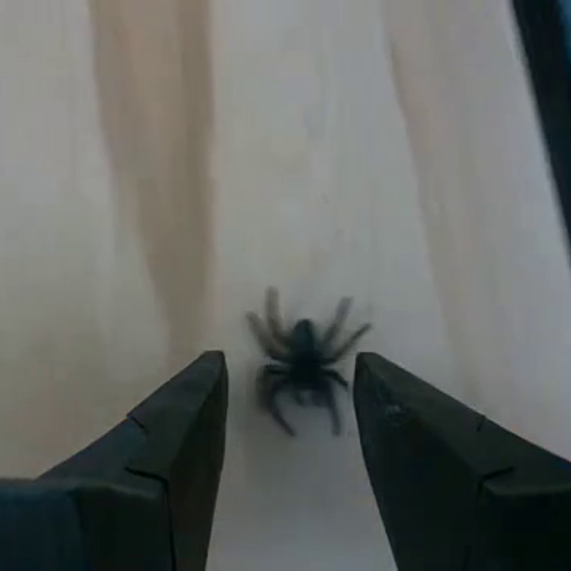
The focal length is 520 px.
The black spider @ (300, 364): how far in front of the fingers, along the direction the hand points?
about 0.014 m
